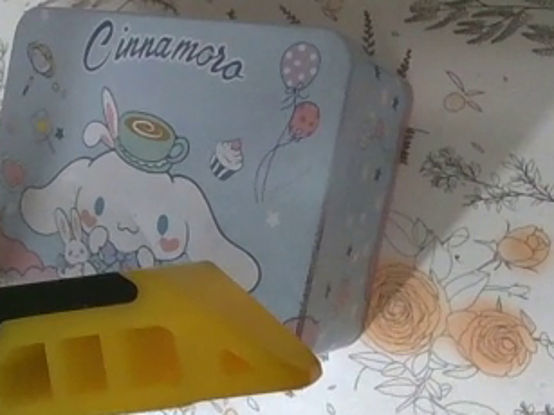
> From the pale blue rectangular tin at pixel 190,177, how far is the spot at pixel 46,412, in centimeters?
About 15.6 cm
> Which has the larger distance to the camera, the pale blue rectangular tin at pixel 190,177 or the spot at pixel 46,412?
The pale blue rectangular tin at pixel 190,177
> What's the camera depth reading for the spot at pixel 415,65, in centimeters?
About 31.2 cm
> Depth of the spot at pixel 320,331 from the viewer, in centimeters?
About 26.8 cm
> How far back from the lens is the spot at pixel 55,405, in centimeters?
About 12.6 cm
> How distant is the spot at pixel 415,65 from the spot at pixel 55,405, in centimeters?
About 23.2 cm
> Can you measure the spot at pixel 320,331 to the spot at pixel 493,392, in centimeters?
About 8.0 cm
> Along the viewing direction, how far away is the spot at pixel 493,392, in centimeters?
About 29.3 cm
